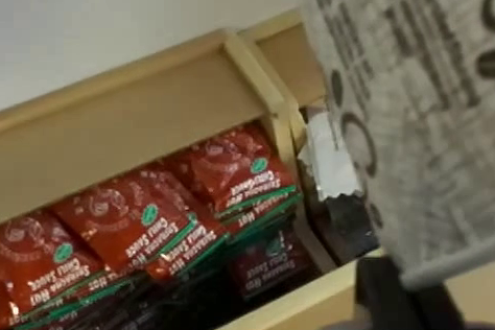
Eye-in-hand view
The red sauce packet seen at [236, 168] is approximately 4 centimeters in width.
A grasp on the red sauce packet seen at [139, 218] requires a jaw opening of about 5 centimeters.
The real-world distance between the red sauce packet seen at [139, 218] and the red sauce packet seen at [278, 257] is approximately 8 centimeters.
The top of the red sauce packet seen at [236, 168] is 8 centimeters above the counter.
